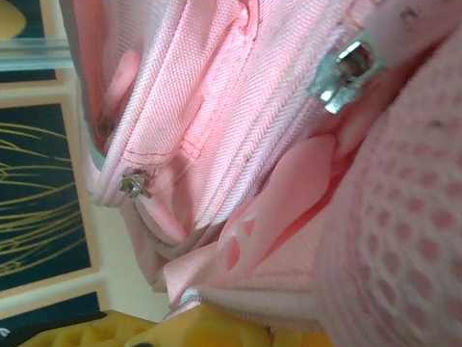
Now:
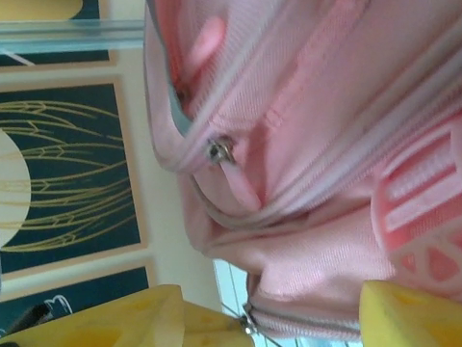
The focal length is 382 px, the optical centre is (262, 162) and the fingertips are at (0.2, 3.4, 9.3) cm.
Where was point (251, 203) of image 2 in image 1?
[175, 234]
